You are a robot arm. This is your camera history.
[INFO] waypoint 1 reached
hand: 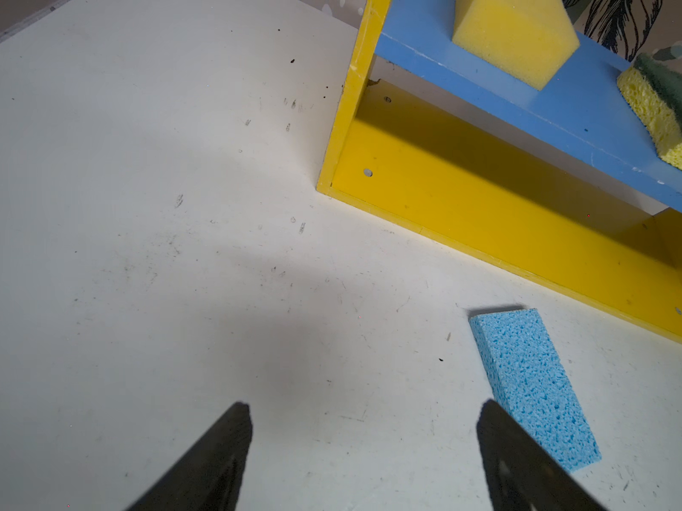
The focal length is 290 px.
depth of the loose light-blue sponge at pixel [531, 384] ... 236 mm
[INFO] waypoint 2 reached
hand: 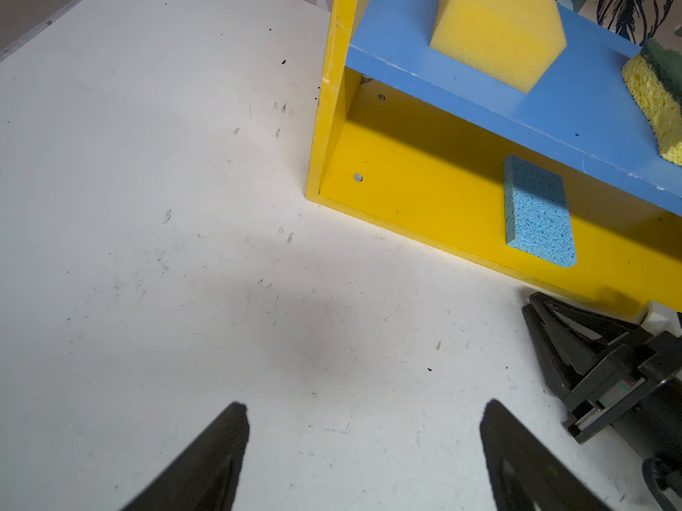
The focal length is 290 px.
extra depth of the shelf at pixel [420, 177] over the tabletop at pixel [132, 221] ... 66 mm
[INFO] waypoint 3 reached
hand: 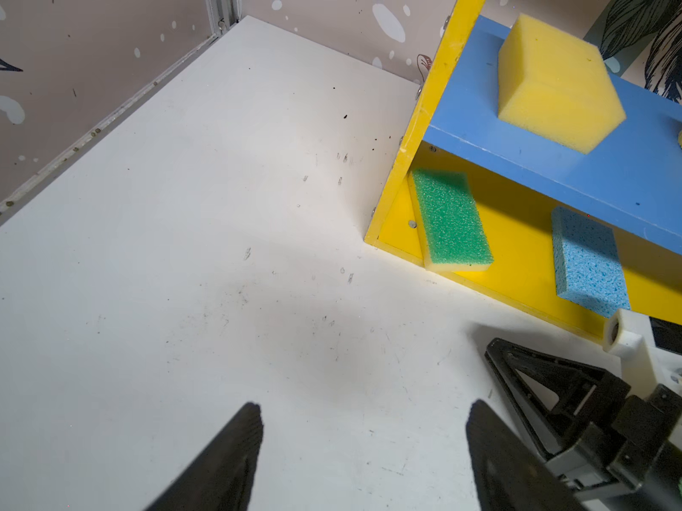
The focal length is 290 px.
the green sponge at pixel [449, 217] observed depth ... 294 mm
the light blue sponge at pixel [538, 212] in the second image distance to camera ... 303 mm
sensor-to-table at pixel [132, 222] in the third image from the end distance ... 226 mm
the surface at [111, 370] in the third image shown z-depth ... 220 mm
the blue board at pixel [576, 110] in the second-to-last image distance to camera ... 182 mm
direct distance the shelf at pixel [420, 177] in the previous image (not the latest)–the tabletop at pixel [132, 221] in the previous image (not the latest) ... 266 mm
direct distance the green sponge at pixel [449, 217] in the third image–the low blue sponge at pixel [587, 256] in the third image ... 172 mm
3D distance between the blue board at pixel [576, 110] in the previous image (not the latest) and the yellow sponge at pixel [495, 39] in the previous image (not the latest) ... 78 mm
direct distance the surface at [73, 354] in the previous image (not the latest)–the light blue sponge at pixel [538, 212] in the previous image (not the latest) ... 417 mm
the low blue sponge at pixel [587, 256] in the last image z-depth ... 307 mm
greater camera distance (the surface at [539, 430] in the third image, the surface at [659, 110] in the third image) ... the surface at [659, 110] in the third image
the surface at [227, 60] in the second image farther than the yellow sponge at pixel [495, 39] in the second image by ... 179 mm
